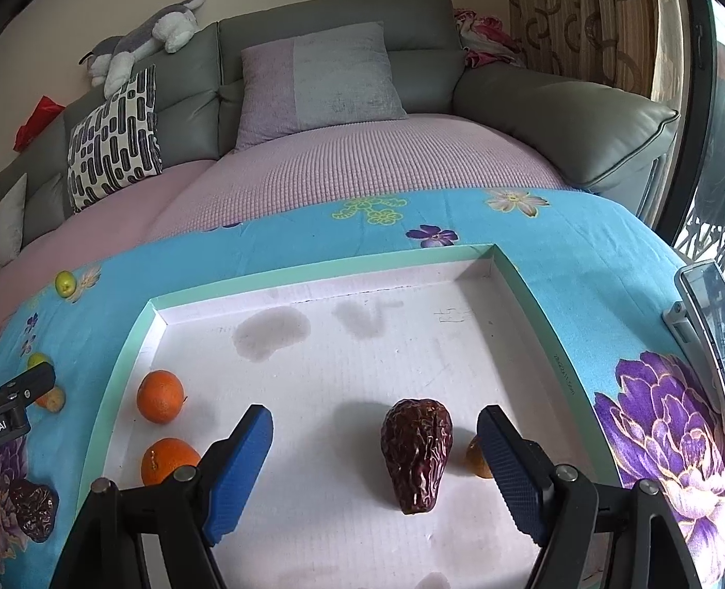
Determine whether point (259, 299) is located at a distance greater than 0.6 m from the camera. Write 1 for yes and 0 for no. 0
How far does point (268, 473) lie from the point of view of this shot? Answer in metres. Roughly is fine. approx. 0.15 m
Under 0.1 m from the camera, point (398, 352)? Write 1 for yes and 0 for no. 0
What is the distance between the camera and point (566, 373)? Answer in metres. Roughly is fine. approx. 0.14 m
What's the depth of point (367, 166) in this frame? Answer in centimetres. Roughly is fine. approx. 44 cm
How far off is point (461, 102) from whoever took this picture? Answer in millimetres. approx. 735 mm
